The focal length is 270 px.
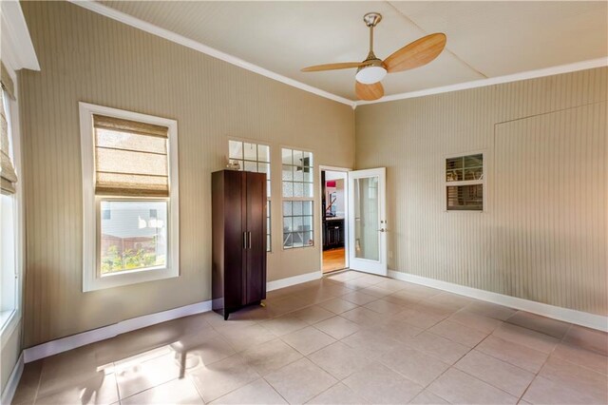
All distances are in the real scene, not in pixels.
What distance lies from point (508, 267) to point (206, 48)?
17.3ft

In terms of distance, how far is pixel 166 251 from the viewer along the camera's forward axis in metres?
3.53

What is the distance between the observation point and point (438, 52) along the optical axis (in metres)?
2.52

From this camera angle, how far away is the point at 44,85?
9.00 feet

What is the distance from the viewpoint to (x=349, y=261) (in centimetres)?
609

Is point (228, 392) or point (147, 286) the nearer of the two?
point (228, 392)

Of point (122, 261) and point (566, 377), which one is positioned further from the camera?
point (122, 261)

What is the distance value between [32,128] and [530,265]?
607 cm

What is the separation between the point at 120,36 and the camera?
3156 mm

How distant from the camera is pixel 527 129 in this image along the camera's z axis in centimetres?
374

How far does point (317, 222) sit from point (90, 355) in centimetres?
375

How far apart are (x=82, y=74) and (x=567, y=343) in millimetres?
5932

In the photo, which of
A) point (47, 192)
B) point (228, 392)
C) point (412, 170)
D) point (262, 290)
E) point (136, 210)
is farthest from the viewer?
point (412, 170)

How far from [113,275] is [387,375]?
3062 millimetres

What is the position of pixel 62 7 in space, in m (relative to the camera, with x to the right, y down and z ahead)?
(-2.48, -2.00, 2.81)

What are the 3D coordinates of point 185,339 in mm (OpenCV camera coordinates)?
(-1315, 1526, 3047)

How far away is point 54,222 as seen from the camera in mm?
2795

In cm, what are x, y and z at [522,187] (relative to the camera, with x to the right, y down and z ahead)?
(303, -20, 380)

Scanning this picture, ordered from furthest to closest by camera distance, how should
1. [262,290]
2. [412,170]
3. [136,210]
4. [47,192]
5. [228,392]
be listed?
[412,170], [262,290], [136,210], [47,192], [228,392]

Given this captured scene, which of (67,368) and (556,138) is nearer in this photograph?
(67,368)

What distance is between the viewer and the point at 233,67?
13.5 ft

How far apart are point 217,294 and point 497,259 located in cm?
408

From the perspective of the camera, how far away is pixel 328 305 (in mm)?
4008
